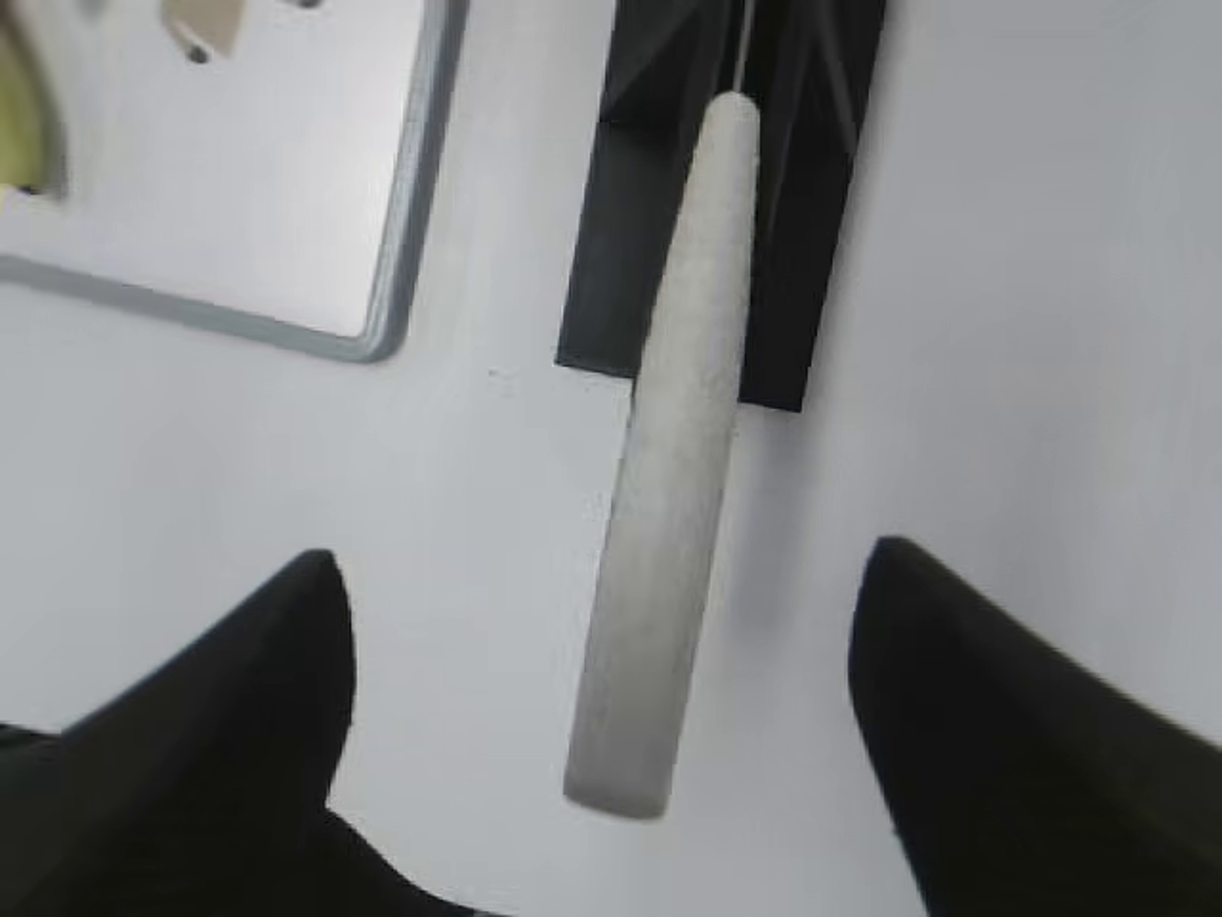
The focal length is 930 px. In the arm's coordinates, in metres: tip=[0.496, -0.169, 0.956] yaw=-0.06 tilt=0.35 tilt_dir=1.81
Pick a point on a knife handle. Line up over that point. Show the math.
Knife handle: at (676, 461)
Going straight down, the gripper lands at: (624, 552)
Gap right in the image ≈ 0.009 m
Gap up in the image ≈ 0.015 m
Image right, in the arm's axes = (cos(yaw), sin(yaw)) = (cos(-0.06), sin(-0.06)) = (0.998, -0.060)
Image up, in the arm's axes = (-sin(yaw), cos(yaw)) = (0.060, 0.998)
Move = gap right × image right + gap up × image up = 0.009 × (0.998, -0.060) + 0.015 × (0.060, 0.998) = (0.010, 0.014) m
Target = tip + move = (0.496, -0.169) + (0.010, 0.014) = (0.506, -0.155) m
Distance to move = √(0.010² + 0.014²) = 0.017 m
Already lined up (within 0.02 m)? 0.017 < 0.02, so yes
